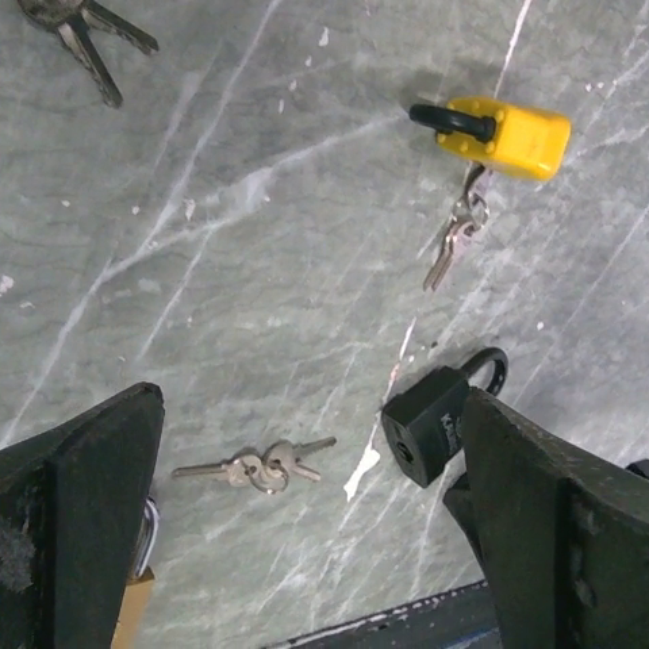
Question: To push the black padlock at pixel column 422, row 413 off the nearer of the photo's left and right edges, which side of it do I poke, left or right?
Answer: left

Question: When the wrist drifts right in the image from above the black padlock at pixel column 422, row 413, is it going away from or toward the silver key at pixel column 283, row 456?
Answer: away from

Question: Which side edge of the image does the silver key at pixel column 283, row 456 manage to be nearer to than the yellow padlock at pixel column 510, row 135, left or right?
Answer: left

